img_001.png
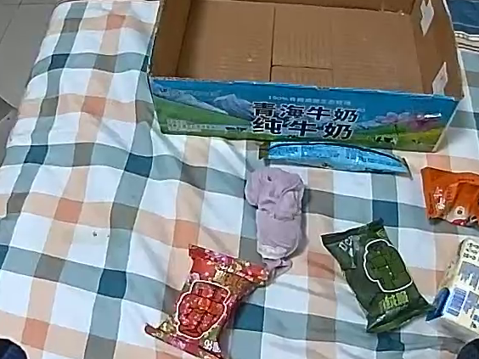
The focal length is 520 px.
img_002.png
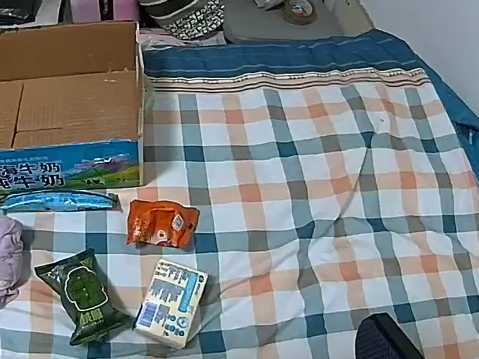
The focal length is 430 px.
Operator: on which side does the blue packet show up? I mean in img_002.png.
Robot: left
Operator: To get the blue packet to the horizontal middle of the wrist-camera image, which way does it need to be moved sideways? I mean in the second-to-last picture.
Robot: left
